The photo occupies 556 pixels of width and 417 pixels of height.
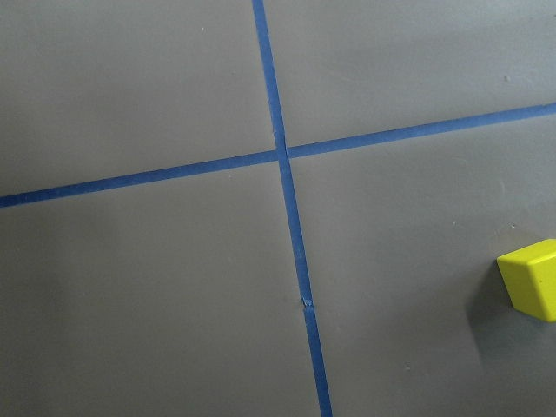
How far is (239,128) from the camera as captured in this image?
36.1 cm

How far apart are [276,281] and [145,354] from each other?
13.3 cm

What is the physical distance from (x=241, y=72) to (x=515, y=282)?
0.296 meters

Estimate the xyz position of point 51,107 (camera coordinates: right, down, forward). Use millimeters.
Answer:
(-204, -93, 363)

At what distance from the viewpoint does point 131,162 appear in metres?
0.362

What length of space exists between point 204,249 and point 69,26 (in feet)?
0.776

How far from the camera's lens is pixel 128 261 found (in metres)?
0.359

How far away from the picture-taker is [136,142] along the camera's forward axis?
1.187 ft

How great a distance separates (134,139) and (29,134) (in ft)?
0.311

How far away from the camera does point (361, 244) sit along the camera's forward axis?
1.175ft

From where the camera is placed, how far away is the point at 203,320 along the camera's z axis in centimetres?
35.6

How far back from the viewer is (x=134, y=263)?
0.359m

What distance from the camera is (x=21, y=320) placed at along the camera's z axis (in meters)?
0.357

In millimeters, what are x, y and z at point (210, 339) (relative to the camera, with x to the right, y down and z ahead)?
(-59, 114, 356)

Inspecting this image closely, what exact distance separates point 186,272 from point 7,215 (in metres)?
0.168

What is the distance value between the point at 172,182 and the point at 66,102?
0.121 metres

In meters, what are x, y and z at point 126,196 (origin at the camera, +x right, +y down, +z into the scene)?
(-0.136, -0.012, 0.361)

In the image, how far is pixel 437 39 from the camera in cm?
36.0
